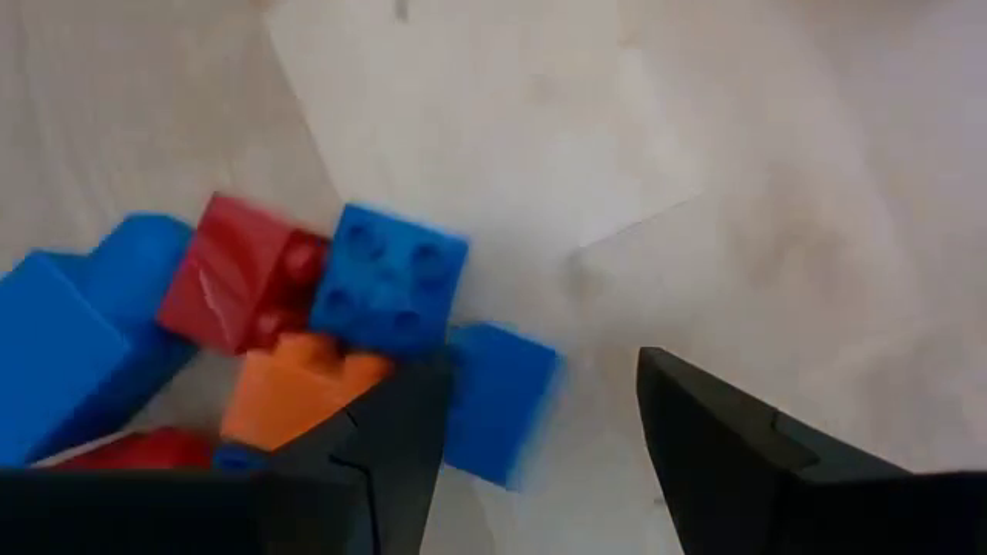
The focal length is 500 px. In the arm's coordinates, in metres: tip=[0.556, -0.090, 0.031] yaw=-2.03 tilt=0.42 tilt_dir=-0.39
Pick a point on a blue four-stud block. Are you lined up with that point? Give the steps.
Blue four-stud block: at (390, 278)
Where the gripper would land: (543, 362)
Gap right in the picture ~ -0.036 m
Gap up in the picture ~ 0.019 m
Picture right, in the arm's axes = (cos(yaw), sin(yaw)) = (cos(-2.03), sin(-2.03)) = (-0.443, -0.896)
Picture up, in the arm's axes = (-sin(yaw), cos(yaw)) = (0.896, -0.443)
Move = gap right * picture right + gap up * picture up = -0.036 * (-0.443, -0.896) + 0.019 * (0.896, -0.443) = (0.033, 0.024) m
Goal = tip + move = (0.556, -0.090) + (0.033, 0.024) = (0.589, -0.066) m
Length of the move = sqrt(0.033**2 + 0.024**2) = 0.041 m
Lined up (within 0.02 m)? 0.041 >= 0.02, so no
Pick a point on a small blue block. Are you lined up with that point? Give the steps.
Small blue block: at (497, 404)
Where the gripper would land: (543, 362)
Gap right in the picture ~ -0.011 m
Gap up in the picture ~ -0.010 m
Picture right, in the arm's axes = (cos(yaw), sin(yaw)) = (cos(-2.03), sin(-2.03)) = (-0.443, -0.896)
Picture up, in the arm's axes = (-sin(yaw), cos(yaw)) = (0.896, -0.443)
Move = gap right * picture right + gap up * picture up = -0.011 * (-0.443, -0.896) + (-0.010) * (0.896, -0.443) = (-0.004, 0.014) m
Goal = tip + move = (0.556, -0.090) + (-0.004, 0.014) = (0.552, -0.076) m
Length of the move = sqrt((-0.004)**2 + 0.014**2) = 0.015 m
Lined up (within 0.02 m)? 0.015 < 0.02, so yes
